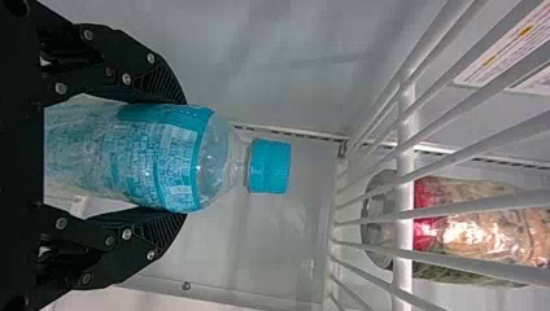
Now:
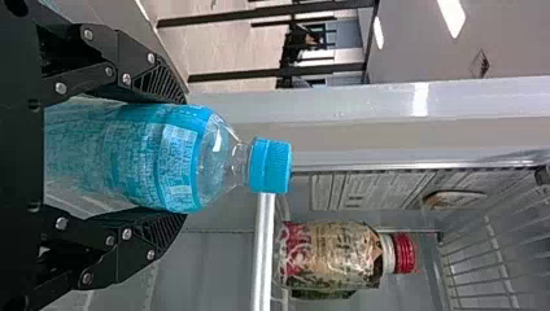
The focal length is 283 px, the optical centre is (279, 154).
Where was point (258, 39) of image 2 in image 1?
out of view
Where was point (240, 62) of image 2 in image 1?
out of view
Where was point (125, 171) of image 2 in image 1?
moved
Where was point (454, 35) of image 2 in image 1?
out of view
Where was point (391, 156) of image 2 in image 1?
out of view
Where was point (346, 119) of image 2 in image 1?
out of view
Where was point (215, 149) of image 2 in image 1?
moved
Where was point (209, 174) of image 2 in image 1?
moved
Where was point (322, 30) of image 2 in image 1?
out of view
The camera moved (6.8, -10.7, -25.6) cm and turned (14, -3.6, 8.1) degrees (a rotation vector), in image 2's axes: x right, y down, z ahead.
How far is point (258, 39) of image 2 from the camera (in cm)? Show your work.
Match in image 1: out of view, so can't triangulate
Estimated depth ≈ 293.4 cm
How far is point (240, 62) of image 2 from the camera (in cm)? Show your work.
Match in image 1: out of view, so can't triangulate
Estimated depth ≈ 222.8 cm
